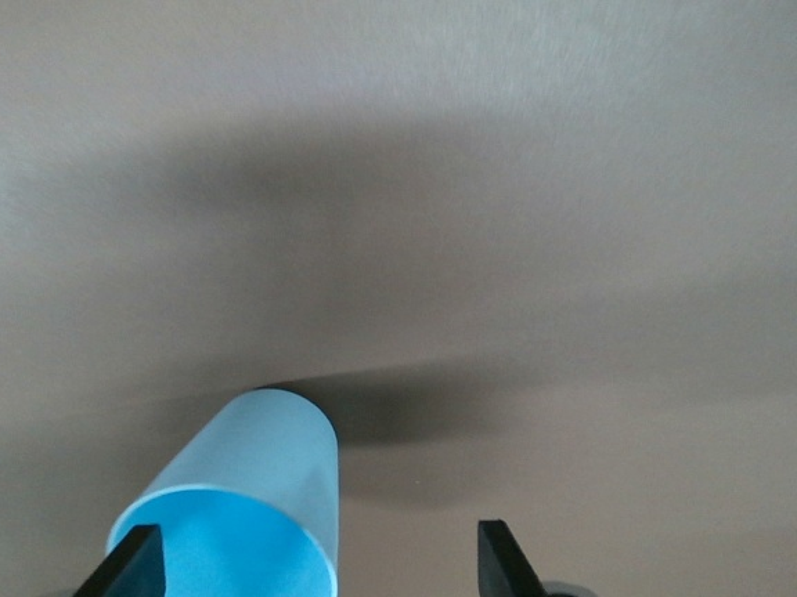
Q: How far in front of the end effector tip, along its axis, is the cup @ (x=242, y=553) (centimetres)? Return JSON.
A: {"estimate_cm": 5.8}
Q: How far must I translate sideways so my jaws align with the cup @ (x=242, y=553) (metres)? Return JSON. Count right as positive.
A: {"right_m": -0.037}
